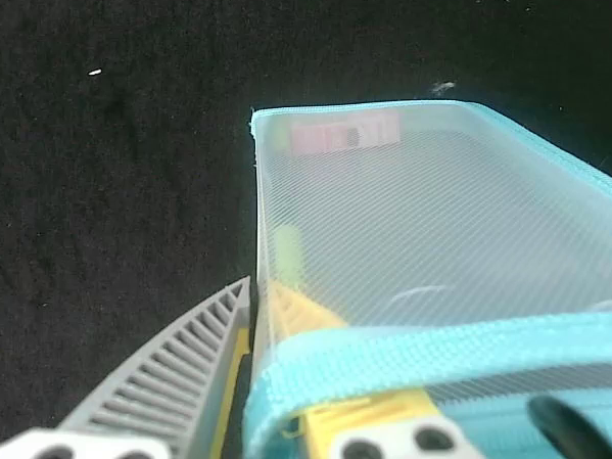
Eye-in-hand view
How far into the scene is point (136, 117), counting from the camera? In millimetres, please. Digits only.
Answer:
278
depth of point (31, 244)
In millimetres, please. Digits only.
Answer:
286
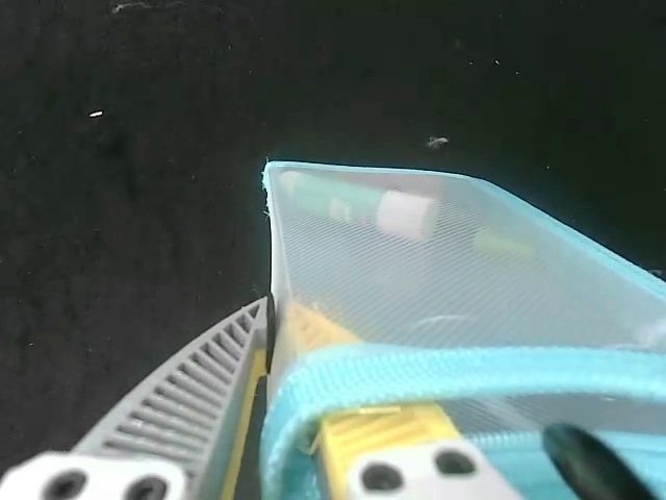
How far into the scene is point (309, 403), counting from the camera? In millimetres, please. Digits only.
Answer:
92
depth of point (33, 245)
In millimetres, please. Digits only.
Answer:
290
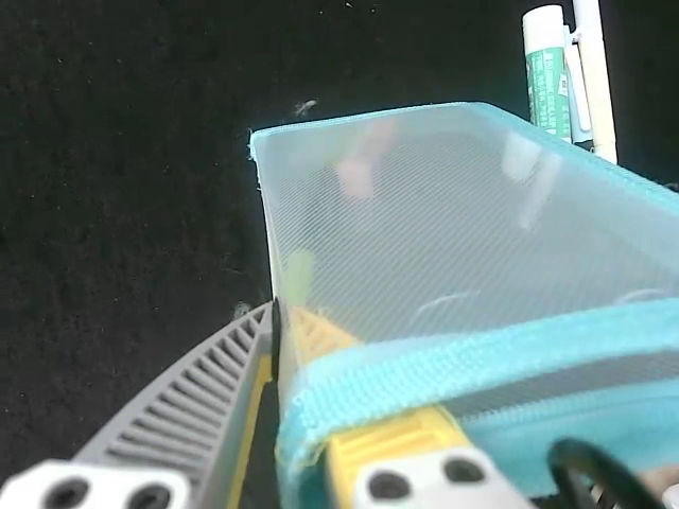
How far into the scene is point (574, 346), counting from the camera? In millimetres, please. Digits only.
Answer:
100
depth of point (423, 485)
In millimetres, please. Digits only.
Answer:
75
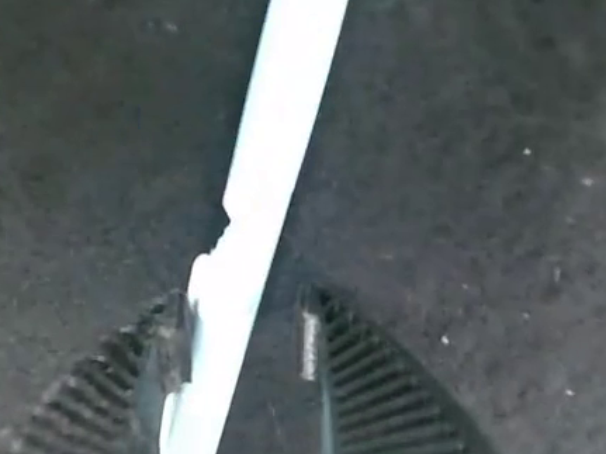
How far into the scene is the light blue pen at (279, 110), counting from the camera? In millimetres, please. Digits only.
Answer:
106
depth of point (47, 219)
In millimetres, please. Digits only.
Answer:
113
